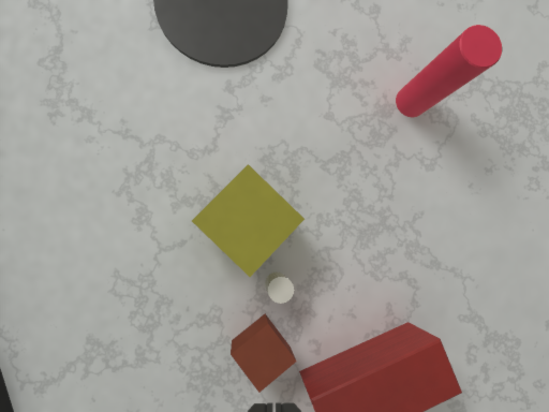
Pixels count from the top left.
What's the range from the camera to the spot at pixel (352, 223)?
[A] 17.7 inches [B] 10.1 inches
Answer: [B] 10.1 inches
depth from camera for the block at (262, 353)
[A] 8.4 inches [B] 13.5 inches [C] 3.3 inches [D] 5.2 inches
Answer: [A] 8.4 inches
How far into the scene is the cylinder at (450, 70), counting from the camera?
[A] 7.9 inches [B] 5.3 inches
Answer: [A] 7.9 inches
